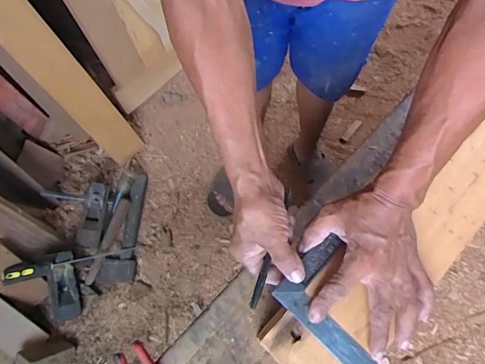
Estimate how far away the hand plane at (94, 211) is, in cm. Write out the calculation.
Edges: (101, 183), (87, 248)
Actual span across the view ≈ 19.7 cm
Apparent span = sqrt((101 - 87)^2 + (248 - 183)^2) = 66 px
Focal length ≈ 370 px
Distance from the camera = focal length * actual span / apparent span = 370 * 19.7 / 66 = 110.4 cm
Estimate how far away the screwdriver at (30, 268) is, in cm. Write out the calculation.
Edges: (3, 281), (139, 246)
Actual span across the view ≈ 37.8 cm
Apparent span = sqrt((139 - 3)^2 + (281 - 246)^2) = 140 px
Distance from the camera = focal length * actual span / apparent span = 370 * 37.8 / 140 = 99.9 cm
